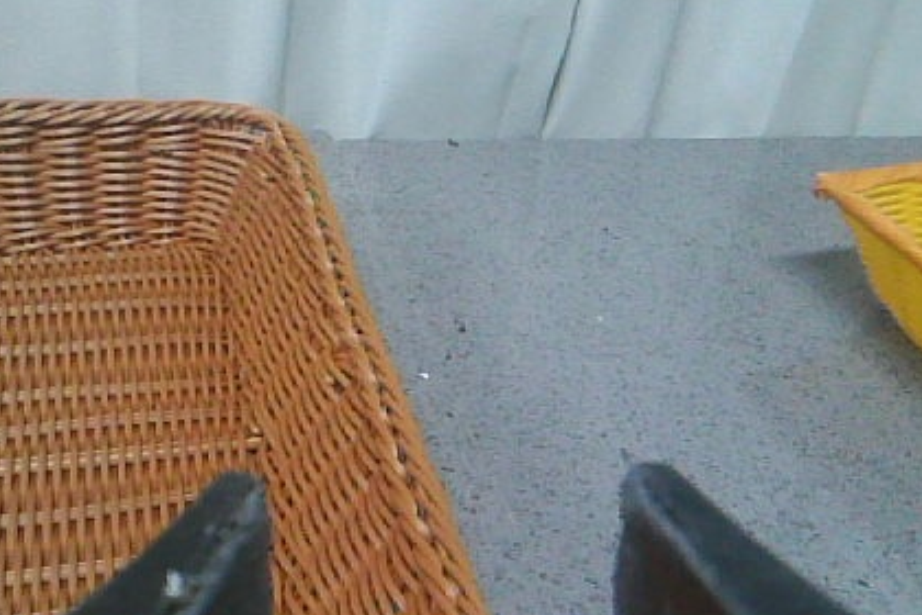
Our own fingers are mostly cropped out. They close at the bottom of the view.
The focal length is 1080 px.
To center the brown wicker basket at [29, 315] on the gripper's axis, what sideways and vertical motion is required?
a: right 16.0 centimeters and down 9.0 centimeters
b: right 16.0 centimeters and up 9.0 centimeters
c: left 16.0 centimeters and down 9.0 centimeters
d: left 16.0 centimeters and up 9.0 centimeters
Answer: c
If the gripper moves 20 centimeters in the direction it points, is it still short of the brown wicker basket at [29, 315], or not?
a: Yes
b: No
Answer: a
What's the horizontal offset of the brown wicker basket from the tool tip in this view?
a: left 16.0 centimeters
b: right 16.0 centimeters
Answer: a
